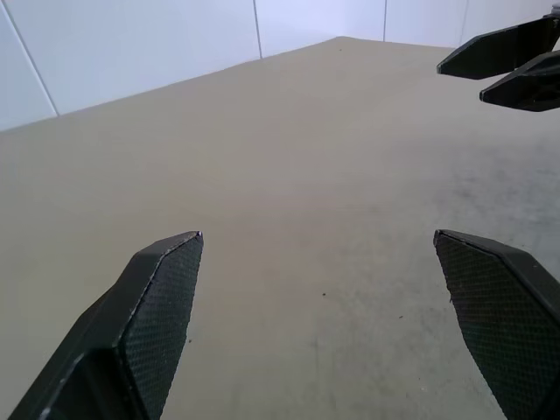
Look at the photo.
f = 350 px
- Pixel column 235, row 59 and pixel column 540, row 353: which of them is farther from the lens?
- pixel column 235, row 59
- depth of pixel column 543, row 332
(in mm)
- 62 mm
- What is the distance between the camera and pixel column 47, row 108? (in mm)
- 518 mm
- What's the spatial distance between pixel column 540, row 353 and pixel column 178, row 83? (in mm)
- 685 mm
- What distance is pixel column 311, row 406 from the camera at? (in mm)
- 148 mm
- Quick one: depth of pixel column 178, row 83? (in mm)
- 647 mm
